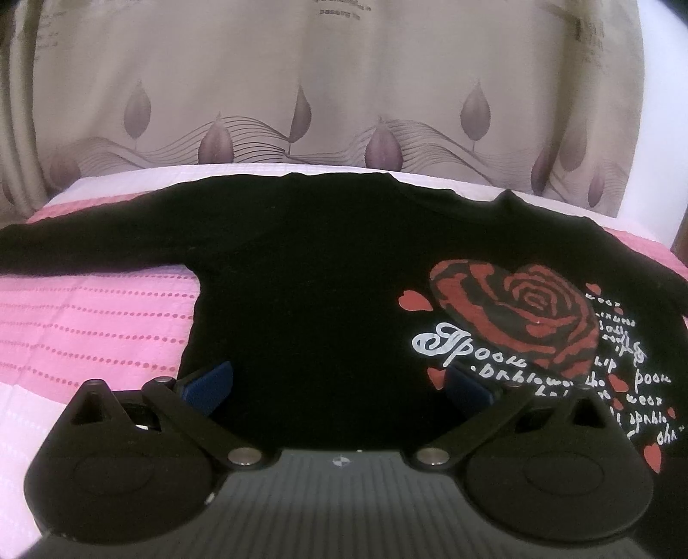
Q: From this vantage point, how far off is the spot at [495, 62]? Use centimetres.
A: 34.4 centimetres
Q: does the spot at [208, 303] exceed 40 centimetres in distance from the camera
A: nope
Q: Range to the spot at [463, 393]? Use centimetres.
A: 11.6 centimetres
Q: The spot at [511, 109] is how far from the spot at [463, 393]? Use centimetres.
A: 47.1 centimetres
Q: The spot at [511, 109] — depth? Use centimetres.
A: 38.7 centimetres
